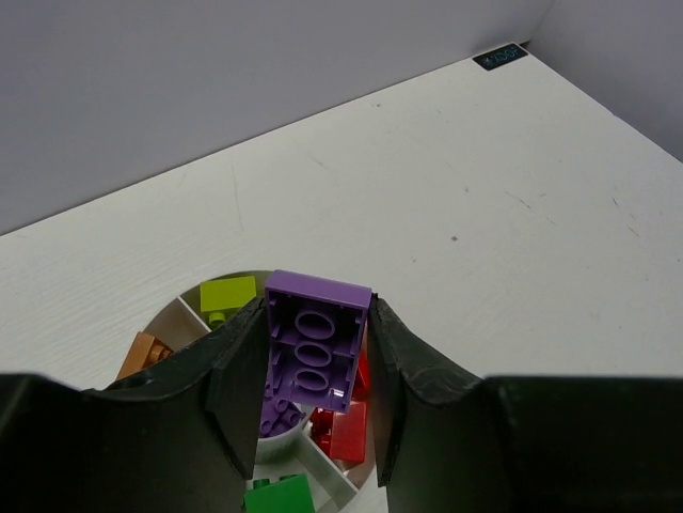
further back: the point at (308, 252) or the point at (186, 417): The point at (308, 252).
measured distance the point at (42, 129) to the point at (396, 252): 12.1 inches.
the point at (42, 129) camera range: 12.1 inches.
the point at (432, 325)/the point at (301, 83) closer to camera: The point at (432, 325).
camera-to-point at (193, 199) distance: 15.7 inches.
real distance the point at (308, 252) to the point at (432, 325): 5.1 inches.
